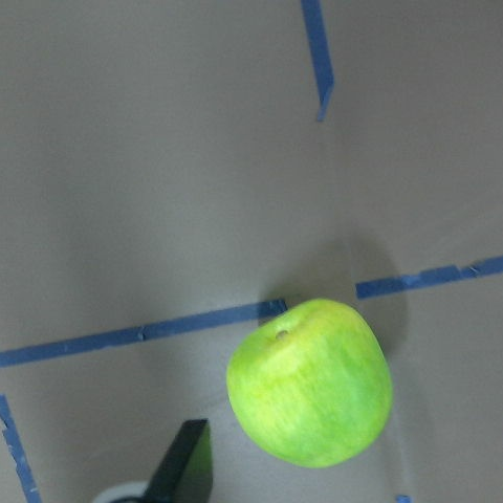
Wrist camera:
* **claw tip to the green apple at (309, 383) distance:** 8 centimeters.
